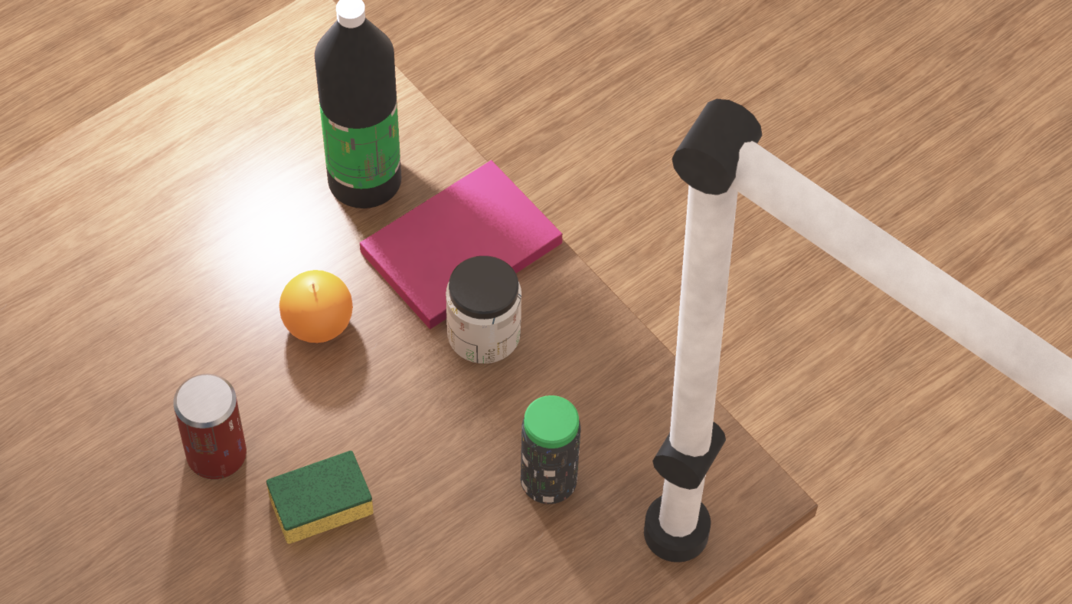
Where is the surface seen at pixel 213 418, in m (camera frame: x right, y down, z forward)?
(-0.337, 0.121, 2.273)

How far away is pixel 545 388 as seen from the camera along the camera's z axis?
8.009 feet

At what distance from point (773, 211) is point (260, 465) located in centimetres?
83.2

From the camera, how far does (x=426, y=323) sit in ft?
8.130

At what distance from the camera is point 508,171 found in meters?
3.471

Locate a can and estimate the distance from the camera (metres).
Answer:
[210, 426], 2.272 metres

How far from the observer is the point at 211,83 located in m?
2.665

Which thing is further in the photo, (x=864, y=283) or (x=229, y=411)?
(x=864, y=283)

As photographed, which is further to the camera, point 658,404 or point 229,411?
point 658,404

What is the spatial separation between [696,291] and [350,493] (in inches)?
22.46

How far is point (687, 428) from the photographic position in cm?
211.2

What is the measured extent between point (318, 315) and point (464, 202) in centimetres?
24.8

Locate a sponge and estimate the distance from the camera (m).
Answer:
(319,497), 2.320 m

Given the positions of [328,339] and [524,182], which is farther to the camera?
[524,182]

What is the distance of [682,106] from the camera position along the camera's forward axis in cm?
354.7

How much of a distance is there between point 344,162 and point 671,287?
970 millimetres

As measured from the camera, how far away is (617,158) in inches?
137.36

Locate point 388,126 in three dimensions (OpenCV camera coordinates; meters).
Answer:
(-0.167, -0.198, 2.464)

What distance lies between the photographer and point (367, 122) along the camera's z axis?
243.2cm
